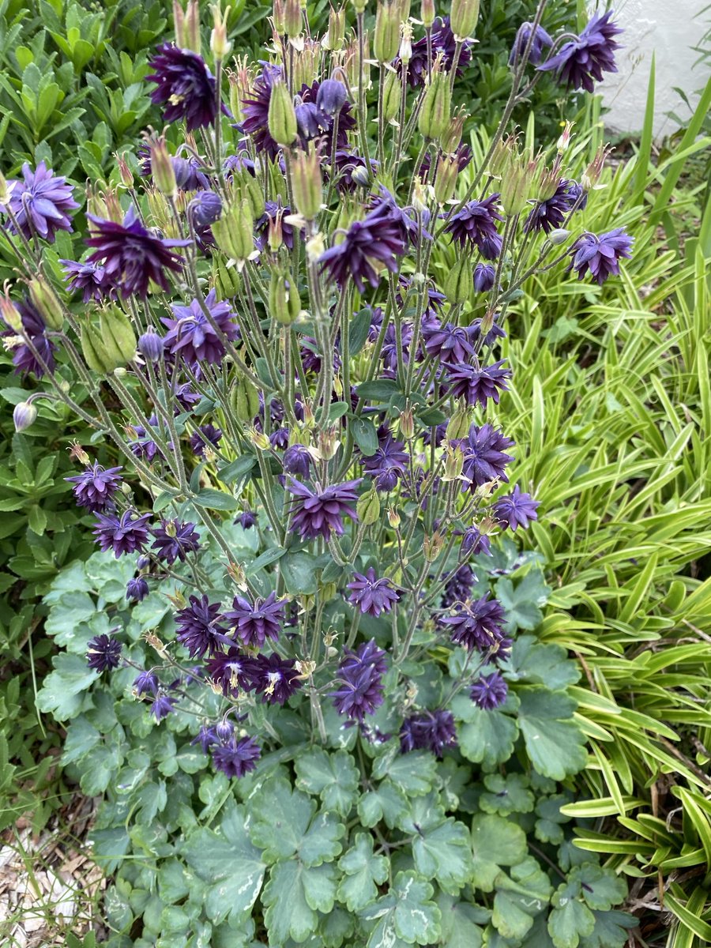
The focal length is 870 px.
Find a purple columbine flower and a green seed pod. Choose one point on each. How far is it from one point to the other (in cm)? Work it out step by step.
Purple columbine flower: pixel (133, 254), depth ≈ 35.5 cm
Green seed pod: pixel (435, 107), depth ≈ 41.5 cm
Offset in the image plane ≈ 15.4 cm
Depth offset = 41.5 - 35.5 = 6.0 cm
Straight-line distance = √(offset in the image plane² + depth offset²) = √(15.4² + 6.0²) = 16.5 cm
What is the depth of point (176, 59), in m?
0.356
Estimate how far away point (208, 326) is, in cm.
41.0
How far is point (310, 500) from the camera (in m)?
0.426
